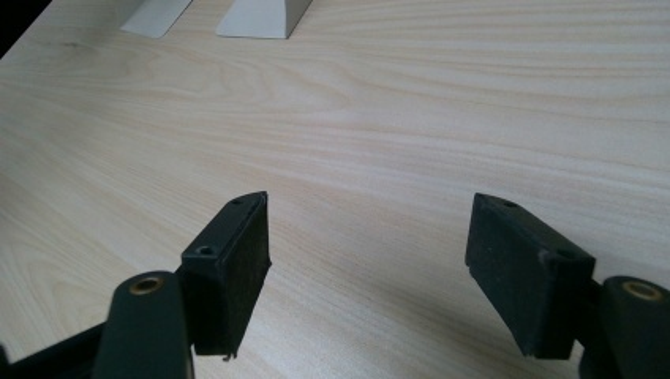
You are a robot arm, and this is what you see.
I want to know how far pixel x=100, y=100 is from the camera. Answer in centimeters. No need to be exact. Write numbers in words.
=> thirty-two centimetres
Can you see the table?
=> yes
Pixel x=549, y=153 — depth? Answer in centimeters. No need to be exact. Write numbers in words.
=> fourteen centimetres
